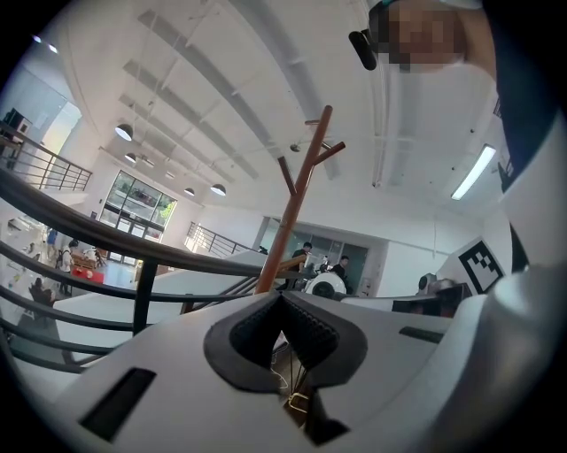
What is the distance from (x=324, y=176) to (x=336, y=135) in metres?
1.429

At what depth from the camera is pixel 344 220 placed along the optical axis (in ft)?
10.093

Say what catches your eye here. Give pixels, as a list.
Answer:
- buckle [297,403]

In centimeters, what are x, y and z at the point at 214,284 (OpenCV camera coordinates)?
(-128.9, 112.0, 233.4)

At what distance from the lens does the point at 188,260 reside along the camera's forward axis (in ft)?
1.706

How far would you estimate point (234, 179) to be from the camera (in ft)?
16.612

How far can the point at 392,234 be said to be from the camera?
94.10 inches

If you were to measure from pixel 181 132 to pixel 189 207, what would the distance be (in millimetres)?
3386

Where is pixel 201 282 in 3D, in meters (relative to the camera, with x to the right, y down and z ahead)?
(-1.432, 1.005, 2.104)

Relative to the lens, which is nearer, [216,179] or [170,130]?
[170,130]

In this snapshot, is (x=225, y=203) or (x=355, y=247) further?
(x=225, y=203)

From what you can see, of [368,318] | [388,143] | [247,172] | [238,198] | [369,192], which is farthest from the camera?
[238,198]

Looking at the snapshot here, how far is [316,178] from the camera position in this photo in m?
3.840

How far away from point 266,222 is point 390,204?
3610 millimetres

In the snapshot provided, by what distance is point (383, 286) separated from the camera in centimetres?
213.2

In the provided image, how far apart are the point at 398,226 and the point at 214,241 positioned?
587.6 centimetres

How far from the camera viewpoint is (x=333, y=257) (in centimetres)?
461.6

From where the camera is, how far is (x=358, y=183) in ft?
10.377
